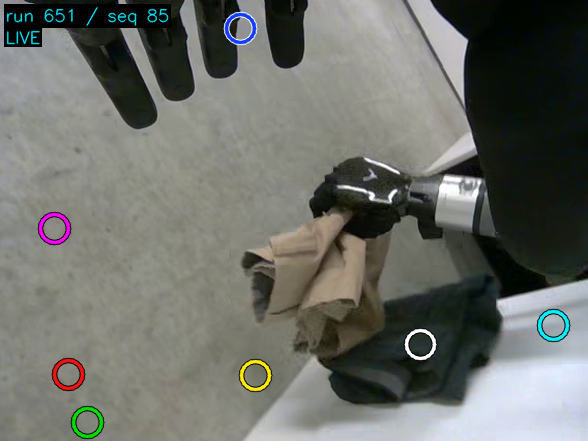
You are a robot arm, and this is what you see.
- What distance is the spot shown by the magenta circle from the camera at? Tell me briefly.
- The spot shown by the magenta circle sits about 0.640m away.
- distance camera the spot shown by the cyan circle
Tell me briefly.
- 0.542m.
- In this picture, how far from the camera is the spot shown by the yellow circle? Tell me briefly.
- The depth is 0.797m.
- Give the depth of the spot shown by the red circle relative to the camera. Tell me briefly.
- 0.583m, roughly.
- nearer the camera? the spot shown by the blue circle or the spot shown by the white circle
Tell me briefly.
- That's the spot shown by the white circle.
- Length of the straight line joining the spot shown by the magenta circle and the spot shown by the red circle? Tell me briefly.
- 0.223m or so.
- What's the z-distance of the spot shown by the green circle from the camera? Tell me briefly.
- Its depth is about 0.578m.
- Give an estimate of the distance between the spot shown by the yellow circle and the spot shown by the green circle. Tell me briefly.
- 0.310m or so.
